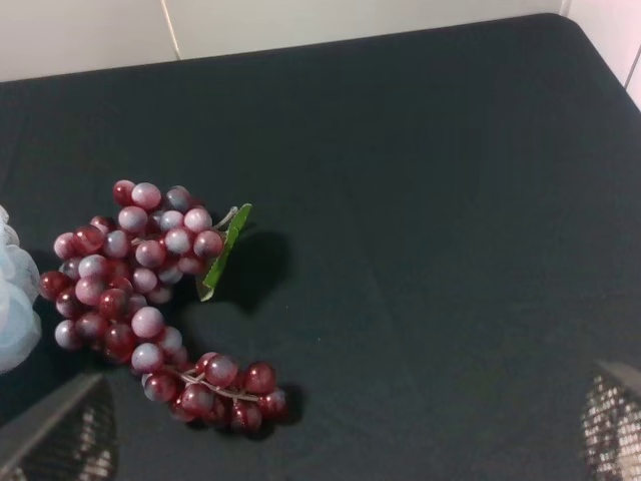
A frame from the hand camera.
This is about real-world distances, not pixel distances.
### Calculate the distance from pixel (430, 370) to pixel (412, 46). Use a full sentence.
From pixel (430, 370) to pixel (412, 46) it is 38.5 cm.

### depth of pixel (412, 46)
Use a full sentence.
The distance from the camera to pixel (412, 46) is 65.5 cm.

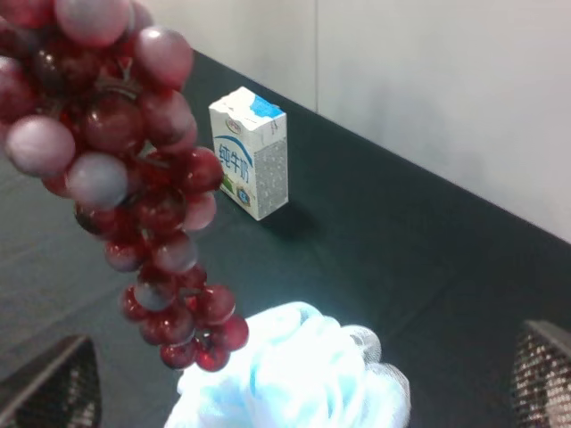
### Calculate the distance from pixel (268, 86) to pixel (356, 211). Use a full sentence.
From pixel (268, 86) to pixel (356, 211) it is 23.1 cm.

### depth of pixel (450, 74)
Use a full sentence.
The distance from the camera to pixel (450, 74) is 50.7 cm.

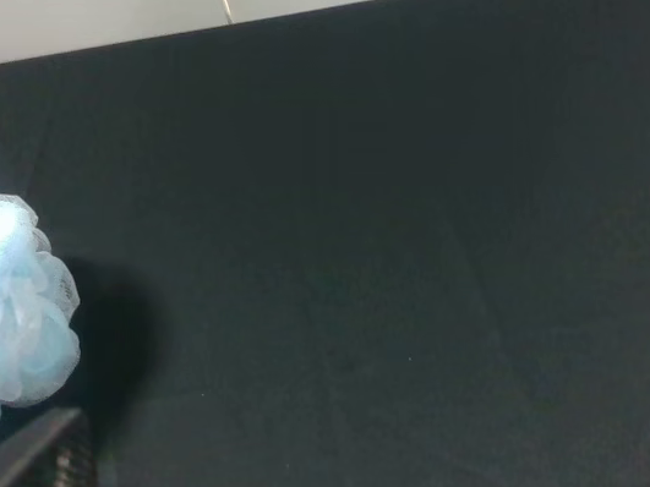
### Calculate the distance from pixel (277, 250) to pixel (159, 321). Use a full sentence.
From pixel (277, 250) to pixel (159, 321) it is 8.6 cm.

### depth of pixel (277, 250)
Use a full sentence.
The distance from the camera to pixel (277, 250) is 48.9 cm.

